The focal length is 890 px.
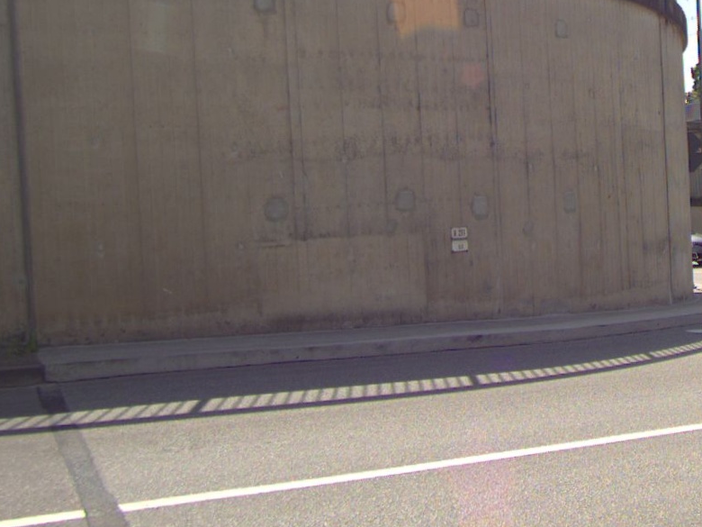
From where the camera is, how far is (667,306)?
1214 centimetres

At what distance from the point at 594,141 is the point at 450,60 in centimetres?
279

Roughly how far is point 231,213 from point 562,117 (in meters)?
4.77

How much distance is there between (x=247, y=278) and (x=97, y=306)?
1.50 metres

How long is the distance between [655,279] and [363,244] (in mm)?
5604

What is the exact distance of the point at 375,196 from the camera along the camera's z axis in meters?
10.3

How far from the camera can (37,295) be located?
29.4 ft

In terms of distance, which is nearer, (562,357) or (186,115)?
(562,357)

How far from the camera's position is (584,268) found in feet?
39.3

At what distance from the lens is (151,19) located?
9.23 m

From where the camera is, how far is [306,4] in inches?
390

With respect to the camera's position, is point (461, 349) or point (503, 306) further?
point (503, 306)

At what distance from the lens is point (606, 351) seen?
906 cm

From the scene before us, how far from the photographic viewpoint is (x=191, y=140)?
9.46 meters

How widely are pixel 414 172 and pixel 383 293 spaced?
4.69 ft

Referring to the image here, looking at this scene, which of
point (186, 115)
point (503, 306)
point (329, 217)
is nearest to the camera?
point (186, 115)

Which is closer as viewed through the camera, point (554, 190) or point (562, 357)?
point (562, 357)

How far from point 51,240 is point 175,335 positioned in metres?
1.47

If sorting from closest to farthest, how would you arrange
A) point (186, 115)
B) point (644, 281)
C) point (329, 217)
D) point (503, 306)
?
point (186, 115) < point (329, 217) < point (503, 306) < point (644, 281)

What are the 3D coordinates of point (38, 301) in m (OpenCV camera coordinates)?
(-2.91, 0.33, 8.99)

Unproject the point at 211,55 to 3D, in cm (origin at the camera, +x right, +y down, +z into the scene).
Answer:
(-143, -210, 950)

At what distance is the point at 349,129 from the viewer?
1015cm

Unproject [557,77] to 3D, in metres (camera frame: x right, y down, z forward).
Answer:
(2.78, -2.40, 11.58)
